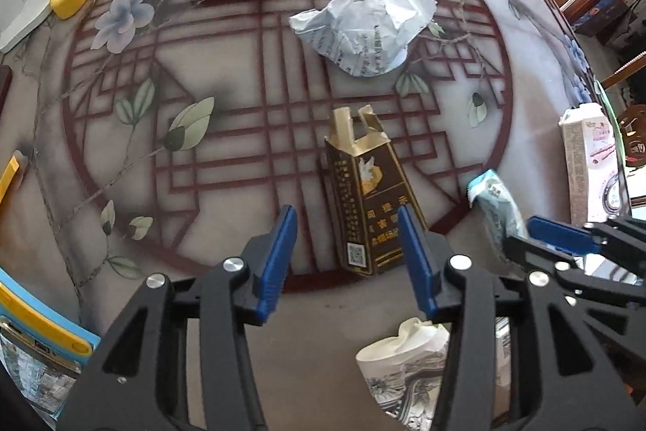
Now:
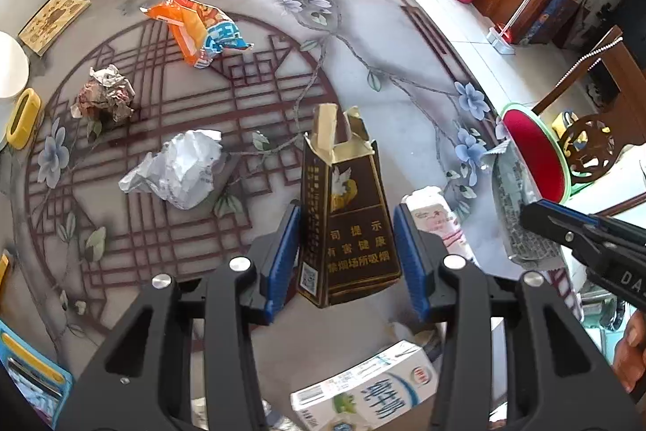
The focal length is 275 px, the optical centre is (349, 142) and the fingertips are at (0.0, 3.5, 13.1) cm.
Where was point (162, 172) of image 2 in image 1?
[366, 16]
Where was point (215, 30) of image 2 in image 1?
out of view
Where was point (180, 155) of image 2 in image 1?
[389, 3]
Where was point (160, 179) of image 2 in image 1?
[357, 26]
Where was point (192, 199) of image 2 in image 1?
[395, 59]
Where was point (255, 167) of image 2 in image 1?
[436, 51]
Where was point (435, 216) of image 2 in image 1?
[601, 127]
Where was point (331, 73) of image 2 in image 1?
out of view
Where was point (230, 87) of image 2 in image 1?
out of view
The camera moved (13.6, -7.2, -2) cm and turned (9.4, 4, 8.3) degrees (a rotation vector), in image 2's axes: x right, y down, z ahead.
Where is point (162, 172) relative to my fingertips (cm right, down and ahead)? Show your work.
In image 1: (366, 16)
Lens distortion: too large to triangulate
Estimated depth ≈ 17.9 cm
Right of the camera ≈ -14.7 cm
Down from the camera ≈ 2.4 cm
From the fingertips = (right, down, depth) − fingertips = (-14.7, 2.4, 17.9) − (0.0, 3.5, 13.1) = (-14.7, -1.1, 4.8) cm
Between the fingers? no
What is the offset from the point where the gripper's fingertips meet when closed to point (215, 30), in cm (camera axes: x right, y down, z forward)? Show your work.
In image 1: out of view, so can't triangulate
Estimated depth ≈ 25.5 cm
Right of the camera ≈ -14.5 cm
Down from the camera ≈ -12.2 cm
From the fingertips = (right, down, depth) − fingertips = (-14.5, -12.2, 25.5) − (0.0, 3.5, 13.1) = (-14.5, -15.7, 12.4) cm
Between the fingers? no
